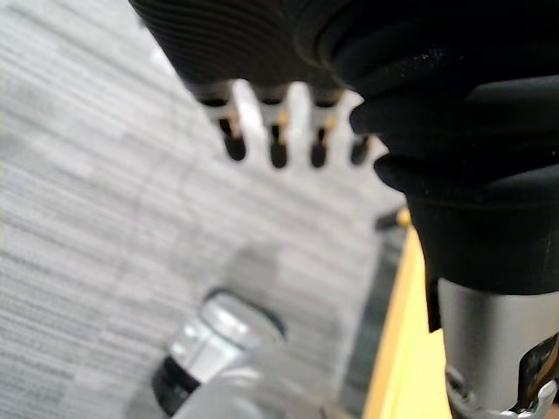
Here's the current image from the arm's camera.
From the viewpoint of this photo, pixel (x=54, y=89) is 21.0in away.
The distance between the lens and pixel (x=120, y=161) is 21.7in.
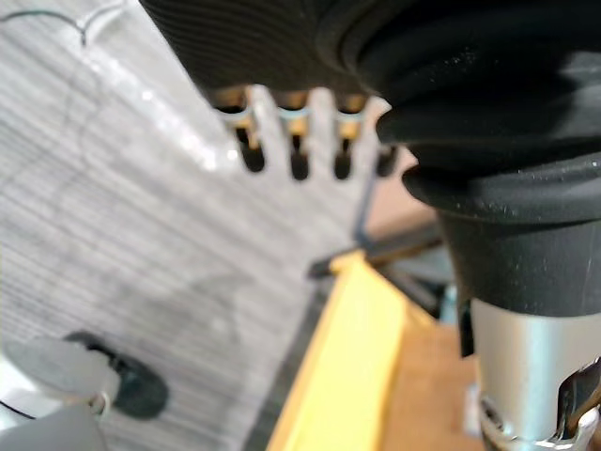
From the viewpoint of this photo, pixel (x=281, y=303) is 26.5in away.
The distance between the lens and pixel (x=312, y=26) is 2.6in.
